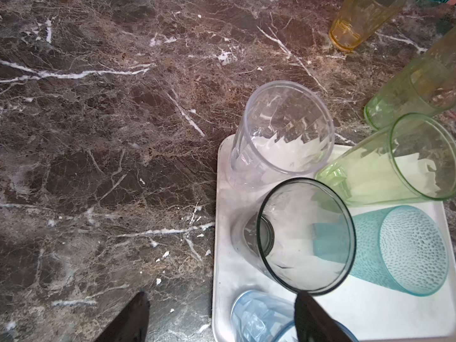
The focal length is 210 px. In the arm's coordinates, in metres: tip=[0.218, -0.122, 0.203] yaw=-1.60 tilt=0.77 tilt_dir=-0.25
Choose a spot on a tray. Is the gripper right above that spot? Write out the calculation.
Tray: pixel (391, 319)
Spot straight below the gripper: (189, 265)
Error right in the picture: about 0.291 m
Error up in the picture: about -0.075 m
Picture right, in the arm's axes = (cos(yaw), sin(yaw)) = (cos(-1.60), sin(-1.60)) = (-0.029, -1.000)
Picture up, in the arm's axes = (-sin(yaw), cos(yaw)) = (1.000, -0.029)
Move = error right * picture right + error up * picture up = 0.291 * (-0.029, -1.000) + (-0.075) * (1.000, -0.029) = (-0.083, -0.289) m
Target = tip + move = (0.218, -0.122) + (-0.083, -0.289) = (0.135, -0.411) m
Length of the move = sqrt((-0.083)^2 + (-0.289)^2) = 0.301 m
Lined up (within 0.02 m)? 0.301 >= 0.02, so no
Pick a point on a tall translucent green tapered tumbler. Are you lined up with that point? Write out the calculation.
Tall translucent green tapered tumbler: pixel (416, 154)
Spot straight below the gripper: (189, 265)
Error right in the picture: about 0.235 m
Error up in the picture: about 0.111 m
Picture right, in the arm's axes = (cos(yaw), sin(yaw)) = (cos(-1.60), sin(-1.60)) = (-0.029, -1.000)
Picture up, in the arm's axes = (-sin(yaw), cos(yaw)) = (1.000, -0.029)
Move = error right * picture right + error up * picture up = 0.235 * (-0.029, -1.000) + 0.111 * (1.000, -0.029) = (0.104, -0.238) m
Target = tip + move = (0.218, -0.122) + (0.104, -0.238) = (0.322, -0.360) m
Length of the move = sqrt(0.104^2 + (-0.238)^2) = 0.260 m
Lined up (within 0.02 m)? 0.260 >= 0.02, so no
